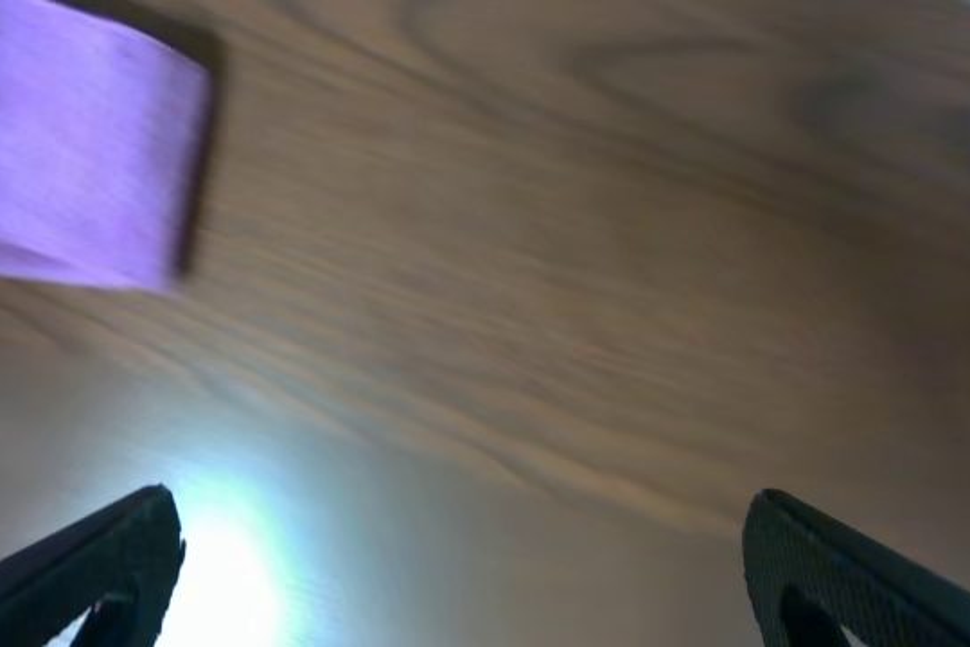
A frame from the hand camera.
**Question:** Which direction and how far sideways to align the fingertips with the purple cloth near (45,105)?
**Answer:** Probably 22.0 centimetres to the left.

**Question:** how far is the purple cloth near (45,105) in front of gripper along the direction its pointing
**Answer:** Roughly 25.5 centimetres ahead of the tips.

